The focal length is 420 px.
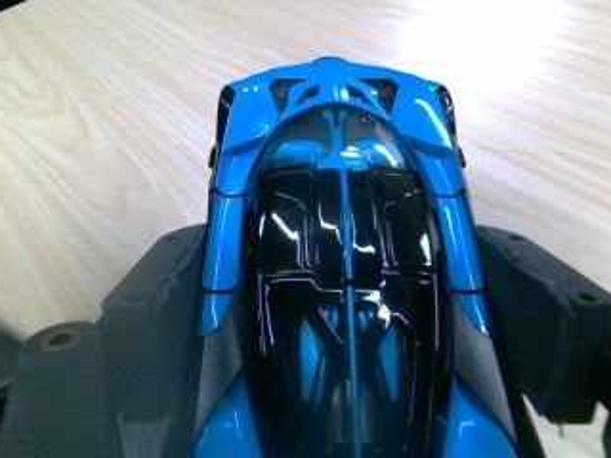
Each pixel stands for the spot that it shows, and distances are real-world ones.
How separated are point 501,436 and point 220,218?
0.208ft

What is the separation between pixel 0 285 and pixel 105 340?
0.19 meters

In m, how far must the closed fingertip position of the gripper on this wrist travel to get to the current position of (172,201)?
0.14

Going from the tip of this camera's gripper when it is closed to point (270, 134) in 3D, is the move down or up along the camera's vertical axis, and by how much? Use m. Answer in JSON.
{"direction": "up", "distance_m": 0.028}

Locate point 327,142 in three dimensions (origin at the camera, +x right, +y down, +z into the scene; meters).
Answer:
(0.005, -0.019, 0.091)

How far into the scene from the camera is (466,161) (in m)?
0.22

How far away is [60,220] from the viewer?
0.23m

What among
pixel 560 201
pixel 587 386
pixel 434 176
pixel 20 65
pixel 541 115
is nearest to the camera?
pixel 587 386

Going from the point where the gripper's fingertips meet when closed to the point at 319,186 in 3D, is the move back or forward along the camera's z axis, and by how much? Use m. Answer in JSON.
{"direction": "back", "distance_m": 0.028}

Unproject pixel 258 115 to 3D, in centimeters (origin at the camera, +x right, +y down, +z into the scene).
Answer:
(-1.1, -2.7, 9.8)

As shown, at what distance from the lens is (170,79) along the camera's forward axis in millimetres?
305

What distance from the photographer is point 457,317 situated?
3.06 inches

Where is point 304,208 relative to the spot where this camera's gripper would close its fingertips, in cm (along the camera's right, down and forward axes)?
(-0.8, -1.0, -3.0)

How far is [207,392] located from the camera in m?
0.07

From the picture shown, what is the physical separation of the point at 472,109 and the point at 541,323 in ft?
0.67

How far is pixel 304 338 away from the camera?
73mm

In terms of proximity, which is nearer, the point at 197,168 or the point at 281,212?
the point at 281,212

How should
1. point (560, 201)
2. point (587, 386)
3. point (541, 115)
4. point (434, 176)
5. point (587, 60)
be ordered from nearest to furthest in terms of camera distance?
point (587, 386)
point (434, 176)
point (560, 201)
point (541, 115)
point (587, 60)

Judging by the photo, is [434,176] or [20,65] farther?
[20,65]

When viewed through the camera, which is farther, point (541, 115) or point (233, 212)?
point (541, 115)

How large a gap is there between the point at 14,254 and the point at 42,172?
6.3 centimetres

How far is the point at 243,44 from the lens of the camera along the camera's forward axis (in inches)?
12.61

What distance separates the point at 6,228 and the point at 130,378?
22.5 centimetres

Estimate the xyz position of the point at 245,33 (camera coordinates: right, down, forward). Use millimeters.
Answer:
(-48, -157, 330)

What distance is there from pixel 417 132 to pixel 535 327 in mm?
48

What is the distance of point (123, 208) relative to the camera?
0.23 m

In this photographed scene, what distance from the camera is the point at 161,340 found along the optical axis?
6.5 centimetres
